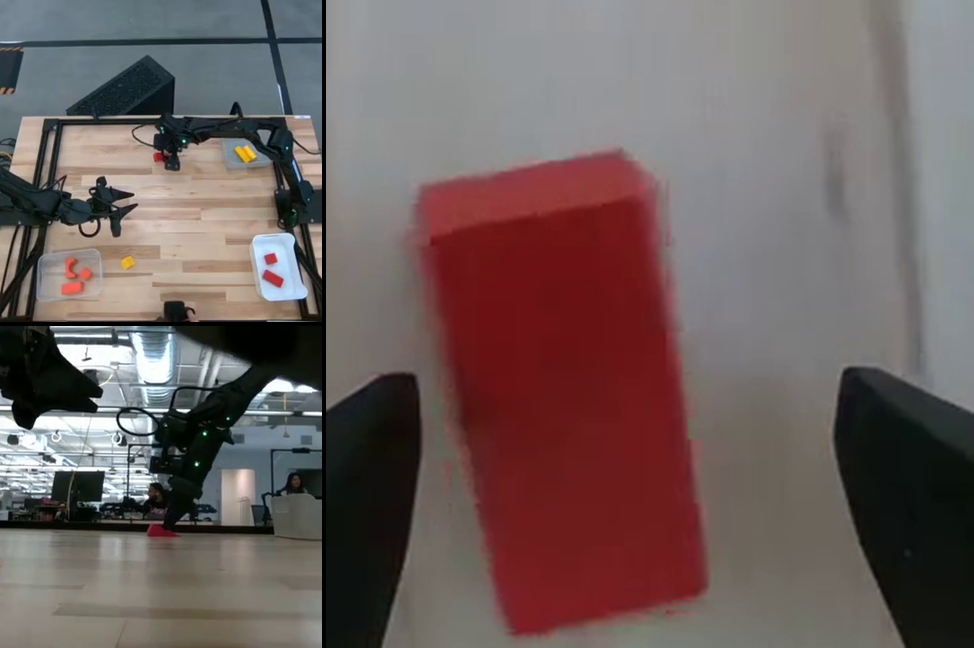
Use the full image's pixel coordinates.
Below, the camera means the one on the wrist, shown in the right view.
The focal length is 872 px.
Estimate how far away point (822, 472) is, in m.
0.120
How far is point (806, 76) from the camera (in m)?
0.126
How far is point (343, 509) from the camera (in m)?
0.079
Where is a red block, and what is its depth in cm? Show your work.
Position in the image: (560, 389)
Edge pixels: (457, 412), (679, 376)
Span in pixels = √((679 − 457)² + (412 − 376)²) = 225 px
Physical span ≈ 2.6 cm
Distance from the camera = focal length × physical span / span in pixels = 872 × 2.6 / 225 = 10.1 cm
